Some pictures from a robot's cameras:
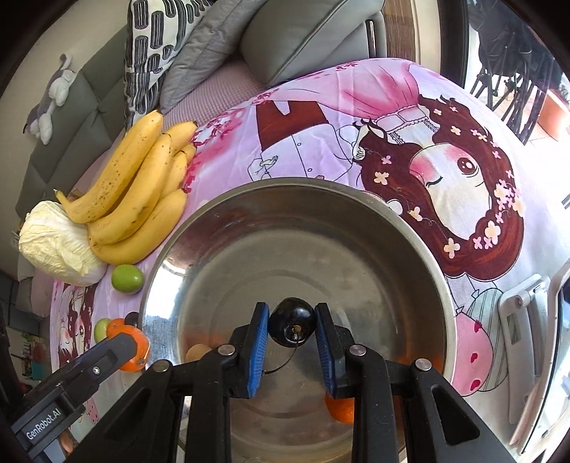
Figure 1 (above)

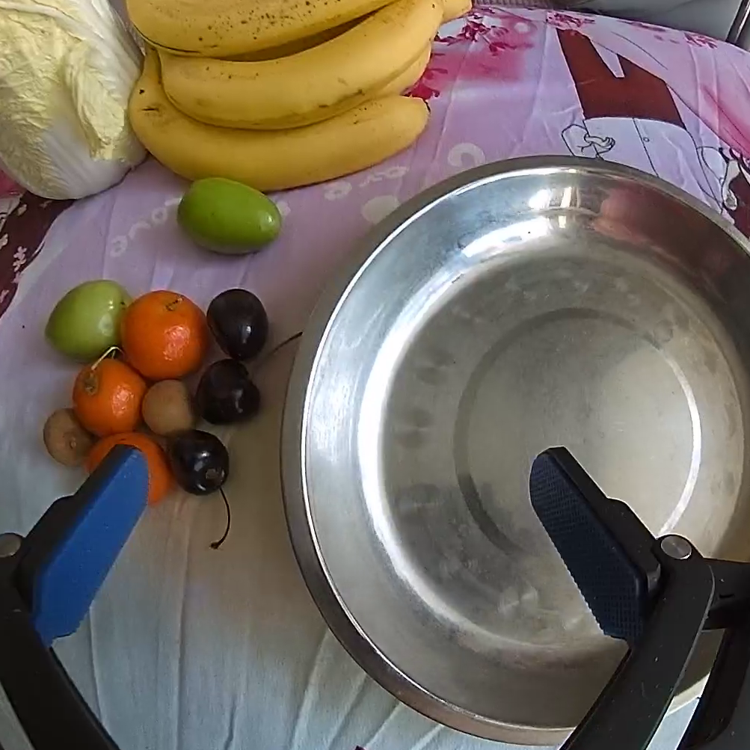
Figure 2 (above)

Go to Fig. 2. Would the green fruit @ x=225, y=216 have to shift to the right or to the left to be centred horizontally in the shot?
right
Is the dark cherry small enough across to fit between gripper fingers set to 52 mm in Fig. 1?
yes
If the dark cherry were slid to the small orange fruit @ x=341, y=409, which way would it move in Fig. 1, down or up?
down
